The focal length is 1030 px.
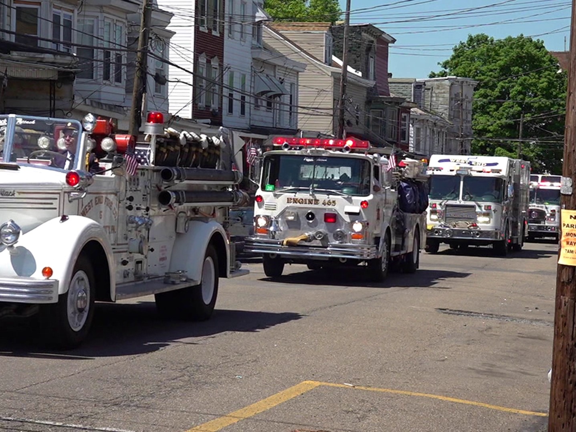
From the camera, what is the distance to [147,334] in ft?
38.1

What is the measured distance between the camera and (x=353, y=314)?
1452 centimetres

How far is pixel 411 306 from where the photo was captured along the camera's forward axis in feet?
52.9

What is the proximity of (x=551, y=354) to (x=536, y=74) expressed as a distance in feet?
212

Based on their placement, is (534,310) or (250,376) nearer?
(250,376)

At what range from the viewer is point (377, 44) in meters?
61.8

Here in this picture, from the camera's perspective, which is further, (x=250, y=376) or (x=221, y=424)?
(x=250, y=376)

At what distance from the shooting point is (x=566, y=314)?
5.91 meters

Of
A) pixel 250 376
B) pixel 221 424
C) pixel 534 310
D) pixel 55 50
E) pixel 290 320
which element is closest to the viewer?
pixel 221 424

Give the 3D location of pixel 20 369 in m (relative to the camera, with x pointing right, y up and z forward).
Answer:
(-2.33, -1.34, 8.94)

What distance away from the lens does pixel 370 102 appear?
6106 cm

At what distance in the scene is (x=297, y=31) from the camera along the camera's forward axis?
56.1 metres

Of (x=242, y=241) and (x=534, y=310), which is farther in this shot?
(x=242, y=241)

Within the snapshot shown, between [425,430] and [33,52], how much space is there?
21.1 m

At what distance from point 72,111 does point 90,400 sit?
20678 millimetres

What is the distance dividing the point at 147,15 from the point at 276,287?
9.73 meters

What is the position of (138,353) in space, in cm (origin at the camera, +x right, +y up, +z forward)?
(-147, -136, 1015)

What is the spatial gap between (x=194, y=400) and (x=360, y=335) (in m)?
4.57

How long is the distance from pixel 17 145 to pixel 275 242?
30.2 feet

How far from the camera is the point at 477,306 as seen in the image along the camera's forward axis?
17.1 metres

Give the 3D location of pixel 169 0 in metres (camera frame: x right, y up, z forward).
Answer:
(-4.61, 8.41, 40.17)

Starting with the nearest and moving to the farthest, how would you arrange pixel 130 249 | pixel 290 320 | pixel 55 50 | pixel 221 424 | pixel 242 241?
pixel 221 424, pixel 130 249, pixel 290 320, pixel 242 241, pixel 55 50

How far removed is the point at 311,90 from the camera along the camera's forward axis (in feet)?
184
